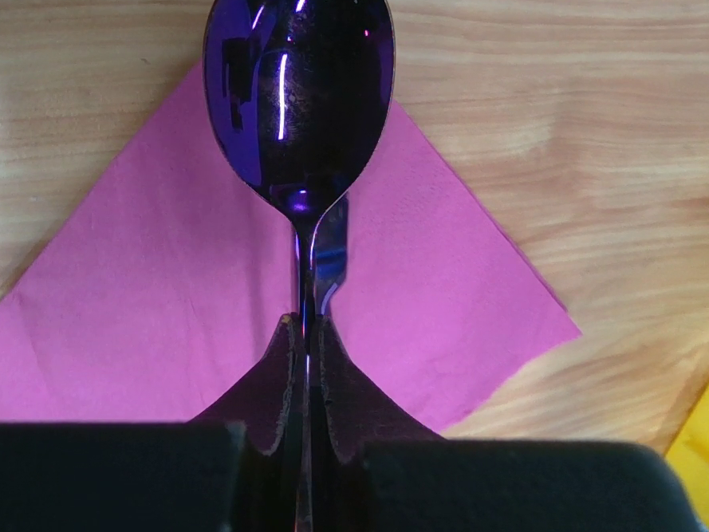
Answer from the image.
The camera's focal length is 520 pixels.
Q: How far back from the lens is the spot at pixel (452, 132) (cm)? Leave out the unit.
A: 18
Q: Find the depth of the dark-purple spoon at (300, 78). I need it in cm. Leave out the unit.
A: 11
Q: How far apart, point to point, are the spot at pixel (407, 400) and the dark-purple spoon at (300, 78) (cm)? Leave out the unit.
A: 17
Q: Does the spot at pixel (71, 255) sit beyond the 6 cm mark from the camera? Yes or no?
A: yes
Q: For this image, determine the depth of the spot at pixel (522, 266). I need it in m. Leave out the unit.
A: 0.22
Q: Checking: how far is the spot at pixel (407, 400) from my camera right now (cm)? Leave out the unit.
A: 24
